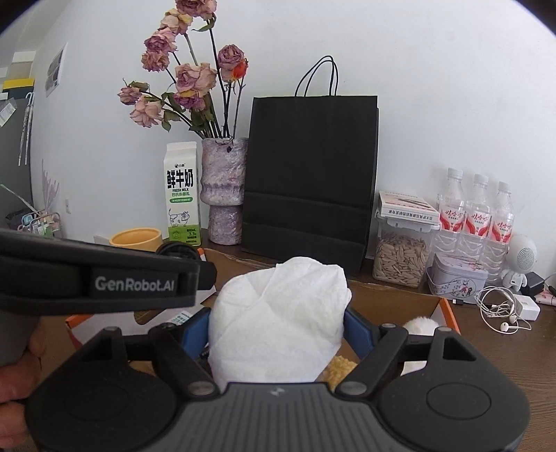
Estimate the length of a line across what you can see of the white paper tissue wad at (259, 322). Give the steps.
Physical size ~ 6.4 cm
Edges: (208, 327), (343, 316)
Size in pixels = sqrt((343 - 208)**2 + (327 - 316)**2) = 135 px
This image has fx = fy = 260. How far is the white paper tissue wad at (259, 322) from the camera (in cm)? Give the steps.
Distance from the camera = focal length * physical size / size in pixels = 260 * 6.4 / 135 = 12.3 cm
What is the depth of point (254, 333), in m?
0.109
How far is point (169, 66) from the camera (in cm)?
59.4
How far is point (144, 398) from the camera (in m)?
0.047
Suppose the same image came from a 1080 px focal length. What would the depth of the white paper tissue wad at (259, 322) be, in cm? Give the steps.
Distance from the camera = focal length * physical size / size in pixels = 1080 * 6.4 / 135 = 51.2 cm
